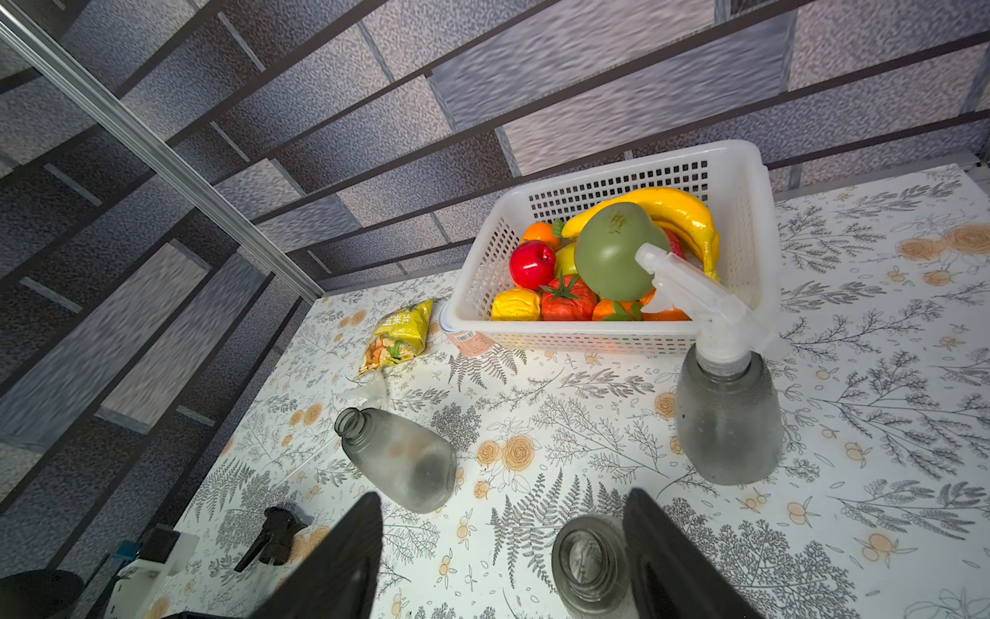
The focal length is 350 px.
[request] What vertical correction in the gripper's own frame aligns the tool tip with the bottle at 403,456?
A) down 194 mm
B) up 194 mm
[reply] A)
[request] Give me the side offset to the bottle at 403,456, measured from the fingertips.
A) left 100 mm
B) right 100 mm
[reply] A)
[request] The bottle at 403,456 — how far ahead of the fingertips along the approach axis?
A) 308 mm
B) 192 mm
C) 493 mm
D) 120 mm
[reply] B)
